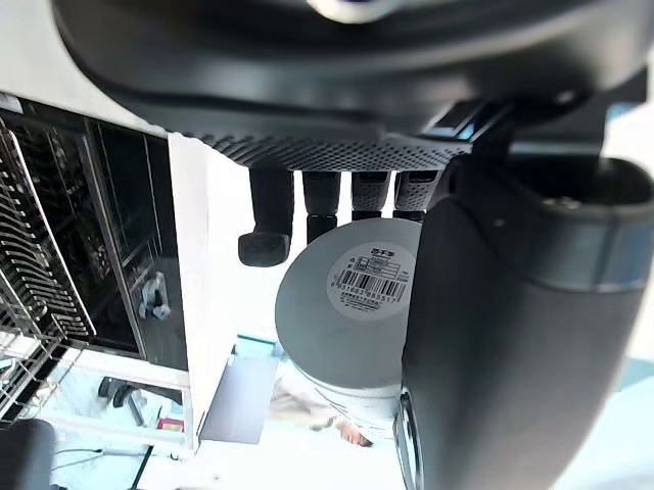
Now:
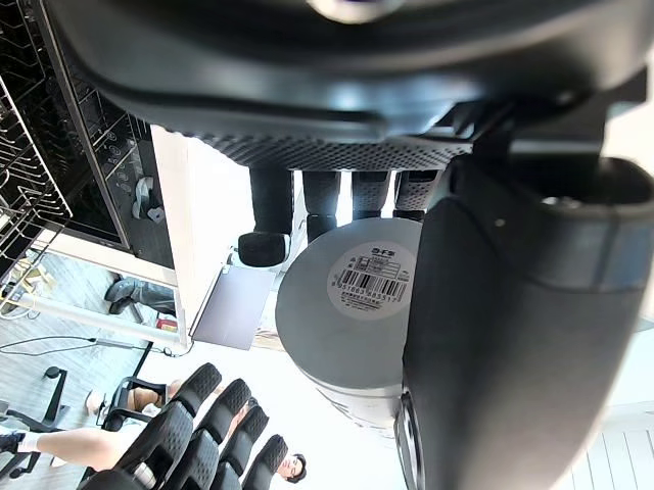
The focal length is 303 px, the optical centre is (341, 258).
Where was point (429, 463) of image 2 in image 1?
on the gripper
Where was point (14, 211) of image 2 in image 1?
[46, 337]
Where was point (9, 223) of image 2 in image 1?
[41, 347]
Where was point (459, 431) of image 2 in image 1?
on the gripper
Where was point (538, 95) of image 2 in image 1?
on the gripper
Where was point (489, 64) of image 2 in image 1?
on the gripper
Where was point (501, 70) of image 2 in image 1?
on the gripper
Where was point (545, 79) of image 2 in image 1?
on the gripper
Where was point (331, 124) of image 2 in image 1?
on the gripper
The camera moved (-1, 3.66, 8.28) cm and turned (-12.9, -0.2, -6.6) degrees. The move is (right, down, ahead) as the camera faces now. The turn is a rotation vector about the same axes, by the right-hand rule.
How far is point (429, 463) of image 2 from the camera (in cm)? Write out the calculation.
In image 1: it moves with the camera, so can't triangulate
Depth ≈ 6.7 cm
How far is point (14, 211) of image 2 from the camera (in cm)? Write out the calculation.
In image 1: (46, 337)
Lens distortion: too large to triangulate
Depth ≈ 54.6 cm
